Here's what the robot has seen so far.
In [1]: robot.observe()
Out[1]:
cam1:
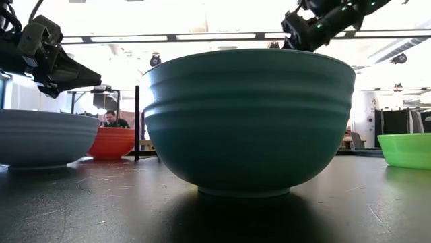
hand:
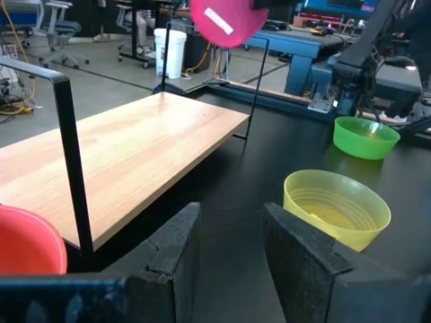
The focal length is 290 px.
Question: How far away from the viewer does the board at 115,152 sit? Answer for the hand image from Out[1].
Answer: Looks like 37cm.

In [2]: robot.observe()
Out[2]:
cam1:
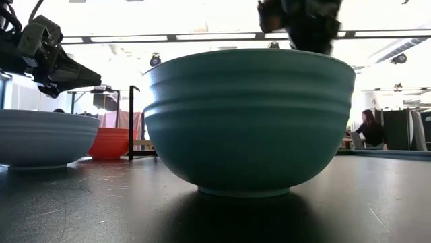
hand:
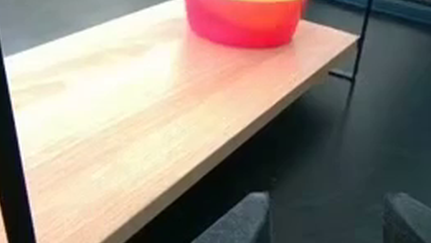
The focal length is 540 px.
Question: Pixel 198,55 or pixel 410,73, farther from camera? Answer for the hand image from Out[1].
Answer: Pixel 198,55, I'd say.

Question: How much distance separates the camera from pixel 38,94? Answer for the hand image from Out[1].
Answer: Somewhere near 273cm.

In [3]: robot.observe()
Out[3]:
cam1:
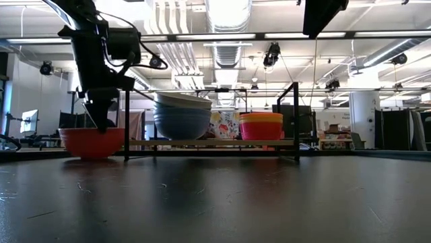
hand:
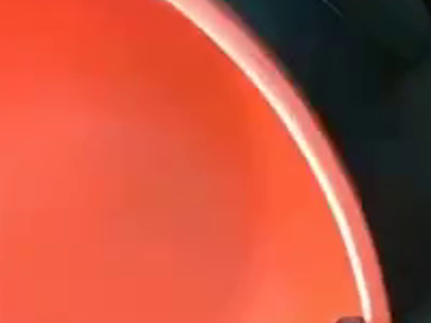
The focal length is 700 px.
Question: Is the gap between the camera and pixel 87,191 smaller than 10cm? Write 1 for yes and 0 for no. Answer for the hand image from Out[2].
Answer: 0

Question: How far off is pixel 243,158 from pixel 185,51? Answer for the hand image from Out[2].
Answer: Estimated: 11cm.

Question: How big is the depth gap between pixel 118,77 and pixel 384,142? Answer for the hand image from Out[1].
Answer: About 300cm further away.

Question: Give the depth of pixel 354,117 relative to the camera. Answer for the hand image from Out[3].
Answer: Its depth is about 15cm.

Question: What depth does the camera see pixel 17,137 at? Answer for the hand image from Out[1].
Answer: The depth is 197cm.

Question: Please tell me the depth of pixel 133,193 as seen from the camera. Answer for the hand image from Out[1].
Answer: About 30cm from the camera.

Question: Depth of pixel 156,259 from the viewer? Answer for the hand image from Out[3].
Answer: It's 14cm away.

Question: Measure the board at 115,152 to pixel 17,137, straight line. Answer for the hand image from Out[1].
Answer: Close to 204cm.

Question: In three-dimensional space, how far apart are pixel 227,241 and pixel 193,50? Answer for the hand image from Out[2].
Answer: roughly 39cm

